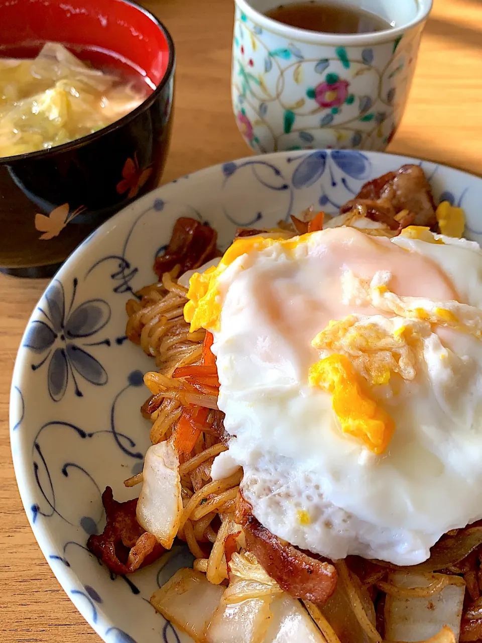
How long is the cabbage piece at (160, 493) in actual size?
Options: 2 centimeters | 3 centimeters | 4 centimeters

4 centimeters

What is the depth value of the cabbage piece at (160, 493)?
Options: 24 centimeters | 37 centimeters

37 centimeters

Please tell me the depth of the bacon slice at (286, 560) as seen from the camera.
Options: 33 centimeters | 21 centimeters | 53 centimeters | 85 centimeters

33 centimeters

